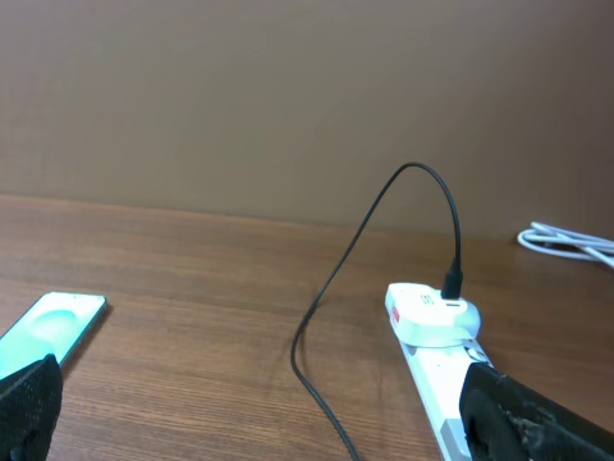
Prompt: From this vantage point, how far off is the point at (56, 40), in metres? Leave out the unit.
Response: 0.535

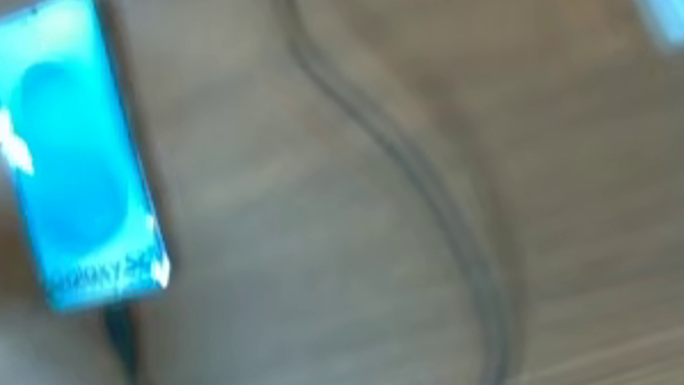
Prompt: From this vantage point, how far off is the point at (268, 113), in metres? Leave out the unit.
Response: 0.344

